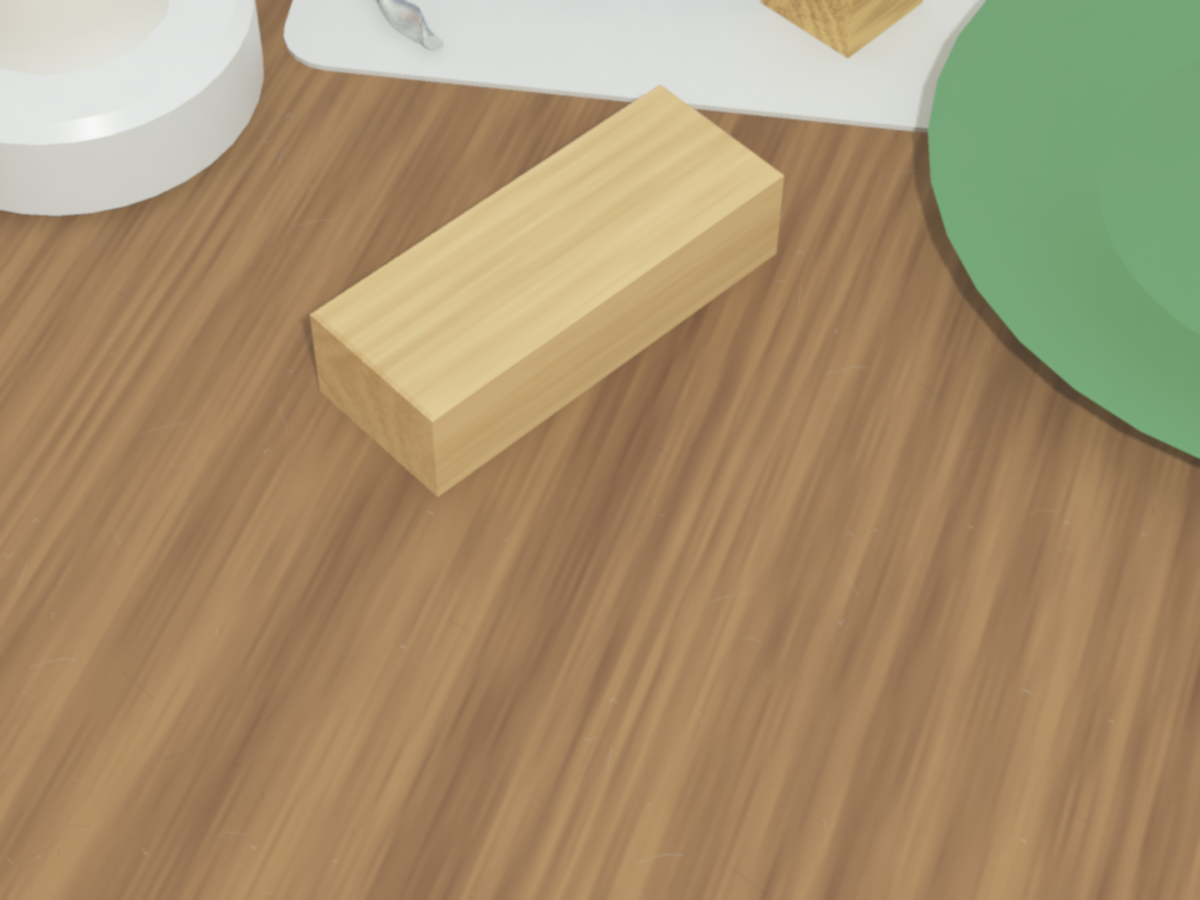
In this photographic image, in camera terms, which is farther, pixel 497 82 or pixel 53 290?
pixel 497 82

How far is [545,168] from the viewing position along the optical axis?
2.058ft

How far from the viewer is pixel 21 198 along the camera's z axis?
2.131 ft

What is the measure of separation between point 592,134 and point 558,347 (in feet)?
0.227

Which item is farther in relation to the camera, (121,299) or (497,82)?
(497,82)

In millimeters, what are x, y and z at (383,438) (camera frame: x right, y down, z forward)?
(-55, -3, 606)

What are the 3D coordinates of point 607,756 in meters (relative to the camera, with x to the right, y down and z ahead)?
(0.002, 0.071, 0.556)

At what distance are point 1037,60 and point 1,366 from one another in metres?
0.298

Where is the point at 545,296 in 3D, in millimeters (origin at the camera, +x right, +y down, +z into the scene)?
(-14, -38, 600)

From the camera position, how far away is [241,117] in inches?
26.43

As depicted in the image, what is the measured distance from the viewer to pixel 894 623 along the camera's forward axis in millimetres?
580

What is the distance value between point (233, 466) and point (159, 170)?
9.6 cm

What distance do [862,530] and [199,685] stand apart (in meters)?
0.166

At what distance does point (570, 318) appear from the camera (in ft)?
1.955

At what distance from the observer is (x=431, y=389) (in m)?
0.582

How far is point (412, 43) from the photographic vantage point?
2.298 feet

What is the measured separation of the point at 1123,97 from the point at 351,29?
0.733 feet

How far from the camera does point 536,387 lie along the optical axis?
1.977 feet

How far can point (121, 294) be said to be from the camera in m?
0.642

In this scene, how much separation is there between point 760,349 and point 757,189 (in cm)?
4.2
